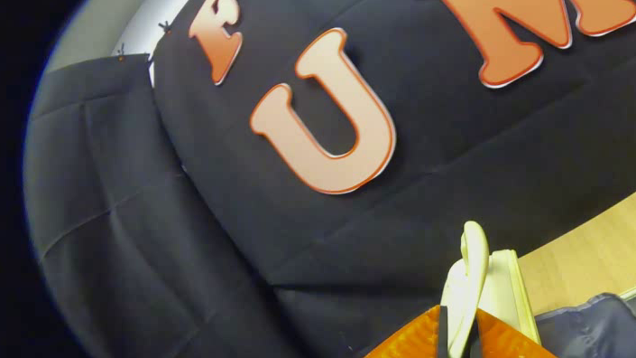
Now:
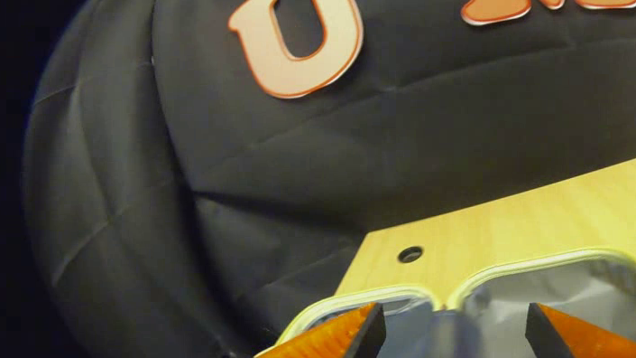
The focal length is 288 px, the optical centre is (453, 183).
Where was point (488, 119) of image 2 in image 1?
[533, 172]
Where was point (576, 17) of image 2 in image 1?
[587, 49]
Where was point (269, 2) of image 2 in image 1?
[284, 100]
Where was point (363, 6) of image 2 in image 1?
[381, 93]
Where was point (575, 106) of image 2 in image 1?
[608, 137]
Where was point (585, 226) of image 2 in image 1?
out of view
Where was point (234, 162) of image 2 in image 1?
[303, 254]
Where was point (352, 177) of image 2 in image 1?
[422, 249]
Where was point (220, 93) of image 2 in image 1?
[269, 194]
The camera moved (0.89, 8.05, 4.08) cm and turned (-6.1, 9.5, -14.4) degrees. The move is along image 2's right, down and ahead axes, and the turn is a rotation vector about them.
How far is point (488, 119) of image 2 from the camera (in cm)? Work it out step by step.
Same point in image 1: (533, 172)
Lens distortion: too large to triangulate
Estimated depth ~ 52.6 cm
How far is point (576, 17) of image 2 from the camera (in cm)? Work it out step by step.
Same point in image 1: (587, 49)
Lens distortion: too large to triangulate
Estimated depth ~ 41.8 cm
